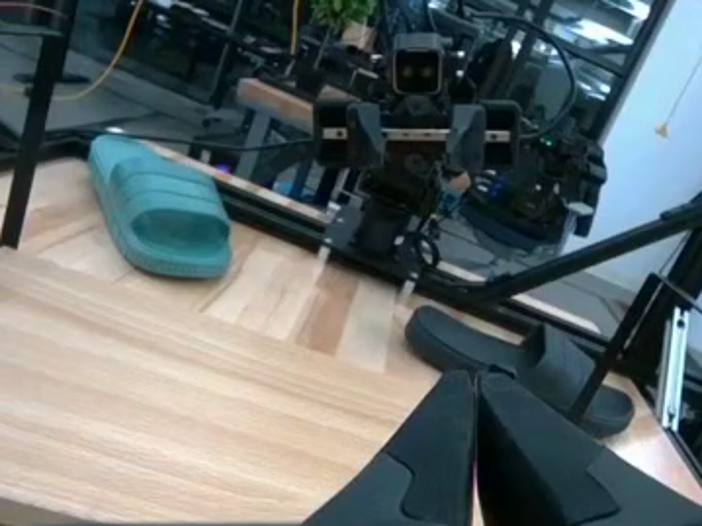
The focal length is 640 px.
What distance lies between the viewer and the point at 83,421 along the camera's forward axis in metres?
0.295

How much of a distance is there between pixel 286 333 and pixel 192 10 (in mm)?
4164

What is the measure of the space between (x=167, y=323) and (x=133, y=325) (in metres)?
0.022

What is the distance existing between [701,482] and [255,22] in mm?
4163

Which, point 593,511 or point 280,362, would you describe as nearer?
point 593,511

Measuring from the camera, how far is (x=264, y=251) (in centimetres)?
71.5

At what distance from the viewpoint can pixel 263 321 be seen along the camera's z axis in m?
0.554

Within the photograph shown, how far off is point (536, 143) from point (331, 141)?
1725 mm

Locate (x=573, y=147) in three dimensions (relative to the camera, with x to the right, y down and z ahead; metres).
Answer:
(0.732, -0.378, 2.027)

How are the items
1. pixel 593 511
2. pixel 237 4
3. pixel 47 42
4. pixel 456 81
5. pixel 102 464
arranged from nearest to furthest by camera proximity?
pixel 593 511
pixel 102 464
pixel 47 42
pixel 456 81
pixel 237 4

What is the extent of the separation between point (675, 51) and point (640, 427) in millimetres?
4298

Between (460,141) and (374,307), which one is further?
(374,307)

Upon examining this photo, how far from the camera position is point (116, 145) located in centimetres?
69.7

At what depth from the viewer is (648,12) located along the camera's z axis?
4155mm

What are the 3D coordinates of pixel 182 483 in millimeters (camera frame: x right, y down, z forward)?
(-73, 97, 280)

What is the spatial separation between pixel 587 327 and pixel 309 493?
0.649m

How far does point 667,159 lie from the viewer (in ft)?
14.158

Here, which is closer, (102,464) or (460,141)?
(102,464)

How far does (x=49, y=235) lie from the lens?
560mm

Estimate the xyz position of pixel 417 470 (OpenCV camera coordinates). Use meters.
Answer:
(0.007, 0.023, 0.068)

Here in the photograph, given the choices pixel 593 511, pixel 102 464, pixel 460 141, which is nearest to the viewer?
pixel 593 511

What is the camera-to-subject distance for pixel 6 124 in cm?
65.6

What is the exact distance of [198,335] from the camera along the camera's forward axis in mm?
404
